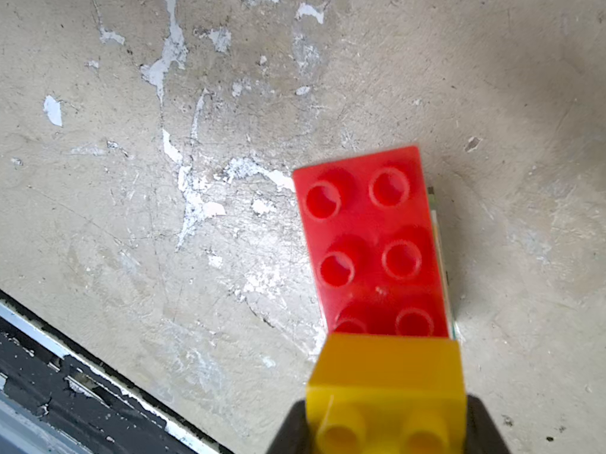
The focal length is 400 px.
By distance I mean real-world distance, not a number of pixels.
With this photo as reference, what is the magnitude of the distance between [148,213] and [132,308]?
0.064 metres

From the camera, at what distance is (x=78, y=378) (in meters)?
0.327

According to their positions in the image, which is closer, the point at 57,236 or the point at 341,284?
the point at 341,284

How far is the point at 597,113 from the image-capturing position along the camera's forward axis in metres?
0.184

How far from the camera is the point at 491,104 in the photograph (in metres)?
0.199

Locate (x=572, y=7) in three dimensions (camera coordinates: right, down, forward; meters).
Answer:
(0.137, -0.104, 0.176)

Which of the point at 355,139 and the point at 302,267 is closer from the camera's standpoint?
the point at 355,139

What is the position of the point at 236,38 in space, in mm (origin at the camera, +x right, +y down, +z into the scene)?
(-36, -100, 233)

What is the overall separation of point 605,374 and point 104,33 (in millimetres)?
350

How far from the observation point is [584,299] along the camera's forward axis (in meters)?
0.208

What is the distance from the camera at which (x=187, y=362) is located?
297mm

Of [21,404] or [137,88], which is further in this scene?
[21,404]

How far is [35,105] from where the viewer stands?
0.281 metres

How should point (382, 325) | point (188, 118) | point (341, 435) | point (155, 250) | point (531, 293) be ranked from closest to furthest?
point (341, 435) → point (382, 325) → point (531, 293) → point (188, 118) → point (155, 250)

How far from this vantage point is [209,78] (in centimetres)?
24.3

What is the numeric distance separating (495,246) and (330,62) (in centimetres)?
13.5

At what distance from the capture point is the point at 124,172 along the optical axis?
0.275 meters

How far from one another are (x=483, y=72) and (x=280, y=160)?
124mm

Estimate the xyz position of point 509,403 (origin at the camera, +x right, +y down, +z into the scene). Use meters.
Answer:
(0.127, 0.101, 0.236)

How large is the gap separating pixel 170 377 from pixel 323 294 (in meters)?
0.230

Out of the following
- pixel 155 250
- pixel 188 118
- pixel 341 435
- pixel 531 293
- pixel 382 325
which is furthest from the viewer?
pixel 155 250

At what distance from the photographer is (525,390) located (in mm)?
231

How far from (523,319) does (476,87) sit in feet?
0.425
